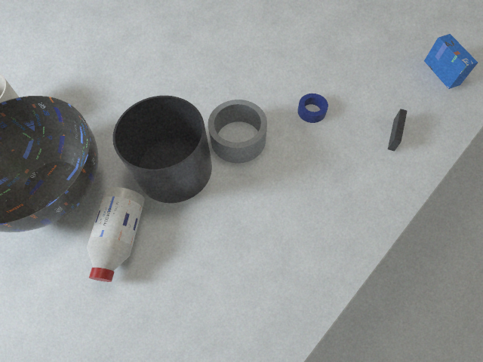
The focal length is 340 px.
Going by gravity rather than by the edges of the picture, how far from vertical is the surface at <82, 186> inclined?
Roughly 8 degrees
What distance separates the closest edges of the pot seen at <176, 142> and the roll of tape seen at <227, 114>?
Roughly 1 centimetre
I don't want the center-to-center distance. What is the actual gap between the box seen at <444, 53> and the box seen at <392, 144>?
Roughly 13 centimetres
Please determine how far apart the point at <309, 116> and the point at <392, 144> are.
Roughly 14 centimetres
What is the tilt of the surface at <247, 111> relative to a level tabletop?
Roughly 90 degrees
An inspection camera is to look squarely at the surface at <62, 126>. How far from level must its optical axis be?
Roughly 30 degrees
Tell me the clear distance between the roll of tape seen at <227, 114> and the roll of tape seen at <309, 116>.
Roughly 7 centimetres
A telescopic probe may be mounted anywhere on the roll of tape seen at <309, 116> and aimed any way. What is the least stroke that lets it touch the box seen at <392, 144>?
Roughly 12 centimetres
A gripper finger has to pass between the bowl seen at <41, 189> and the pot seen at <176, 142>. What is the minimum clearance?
Roughly 3 centimetres
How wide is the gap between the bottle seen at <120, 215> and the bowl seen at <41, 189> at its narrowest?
Roughly 2 centimetres
